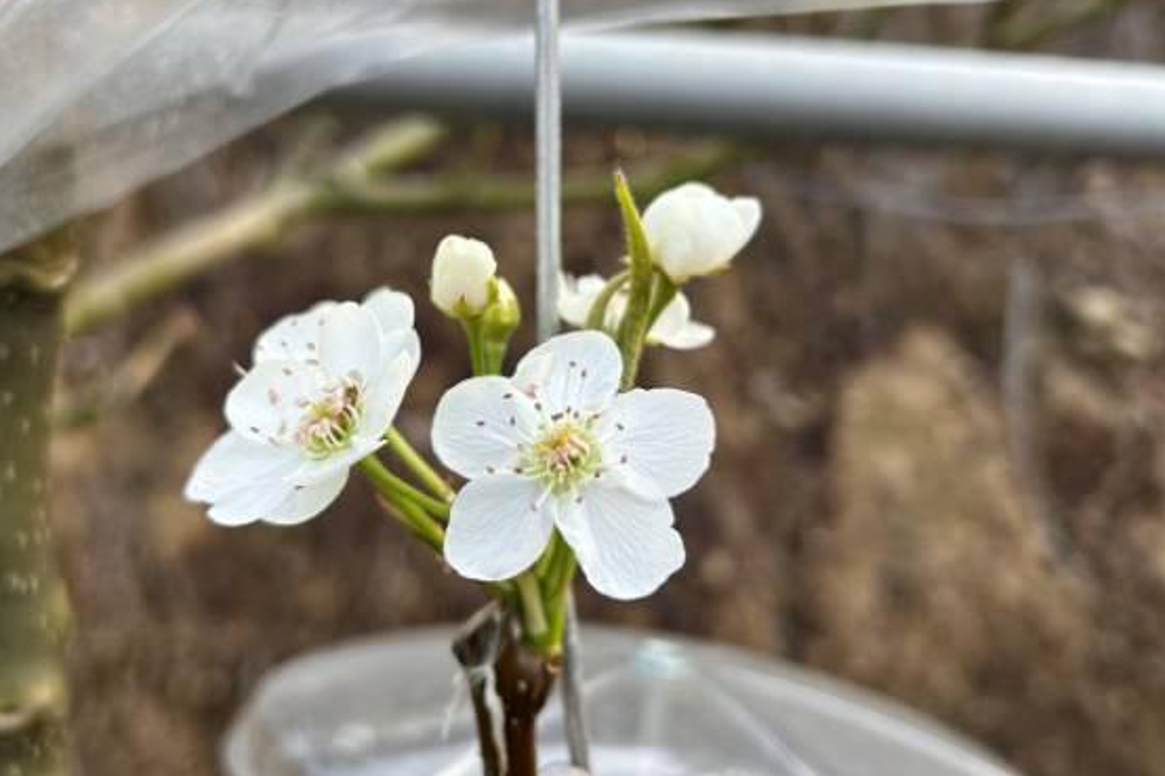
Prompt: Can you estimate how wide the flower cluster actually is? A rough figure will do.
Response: About 68 mm

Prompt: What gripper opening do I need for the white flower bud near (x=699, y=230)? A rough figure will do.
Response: About 13 mm

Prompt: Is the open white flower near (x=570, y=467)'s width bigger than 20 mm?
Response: Yes

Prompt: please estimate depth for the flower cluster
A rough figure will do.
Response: About 332 mm

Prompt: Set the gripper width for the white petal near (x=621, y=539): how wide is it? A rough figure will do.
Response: About 12 mm

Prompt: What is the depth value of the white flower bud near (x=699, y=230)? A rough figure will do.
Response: About 365 mm

